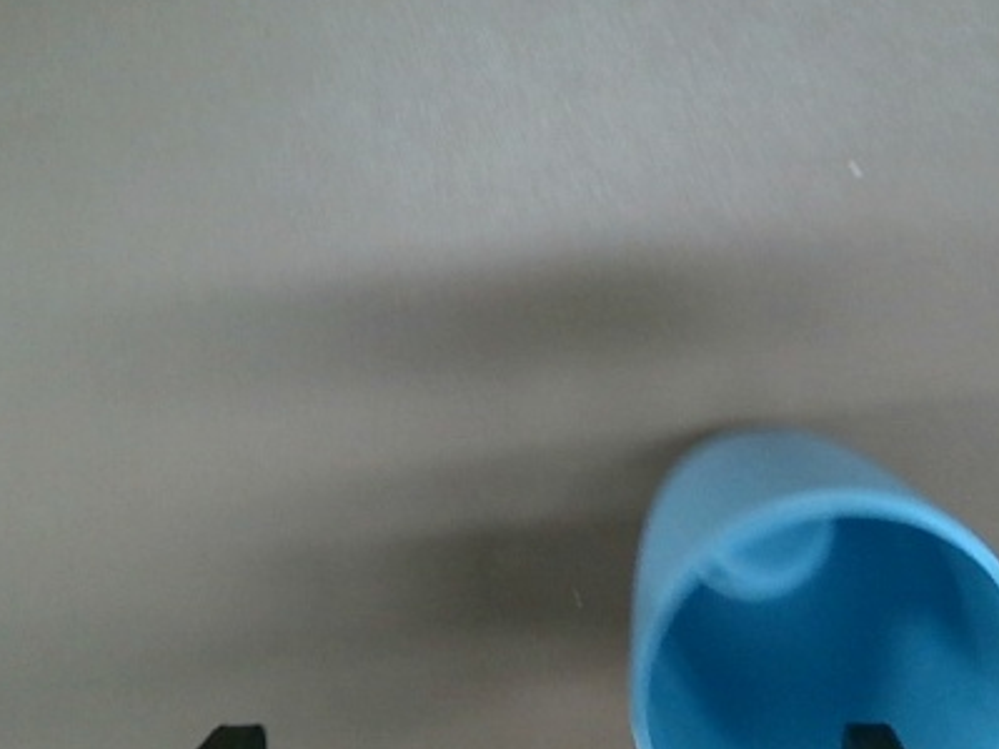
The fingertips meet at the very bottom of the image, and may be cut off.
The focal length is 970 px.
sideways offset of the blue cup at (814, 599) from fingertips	Right: 6.8 centimeters
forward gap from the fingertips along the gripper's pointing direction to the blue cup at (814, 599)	11.9 centimeters
